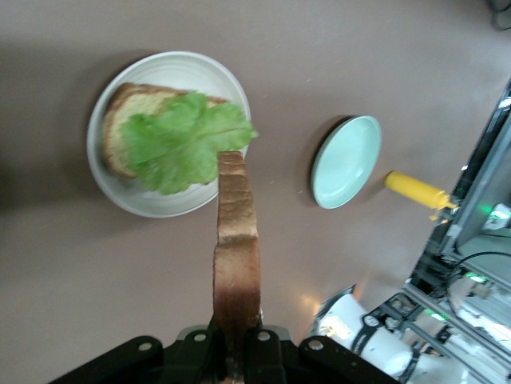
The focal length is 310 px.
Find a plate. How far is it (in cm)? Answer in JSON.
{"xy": [345, 162], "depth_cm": 64.9}
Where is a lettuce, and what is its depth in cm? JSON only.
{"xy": [174, 144], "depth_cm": 34.5}
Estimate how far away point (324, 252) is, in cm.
79.5
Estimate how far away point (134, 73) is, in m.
0.309
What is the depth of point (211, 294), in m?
0.572
